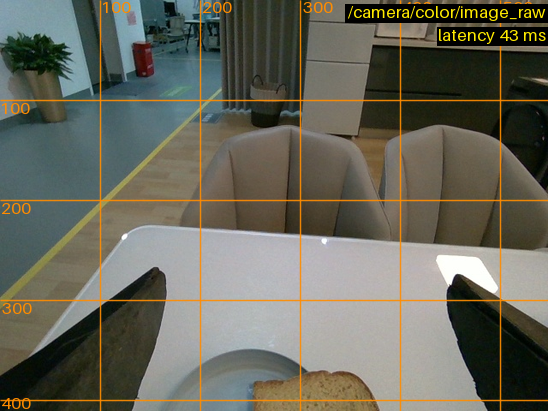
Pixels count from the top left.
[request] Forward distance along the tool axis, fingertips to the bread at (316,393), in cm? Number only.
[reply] 15.3
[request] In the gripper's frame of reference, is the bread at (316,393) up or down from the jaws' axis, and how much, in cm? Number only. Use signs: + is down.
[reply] +30.3
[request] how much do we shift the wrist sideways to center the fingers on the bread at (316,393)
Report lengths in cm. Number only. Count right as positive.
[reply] +4.0
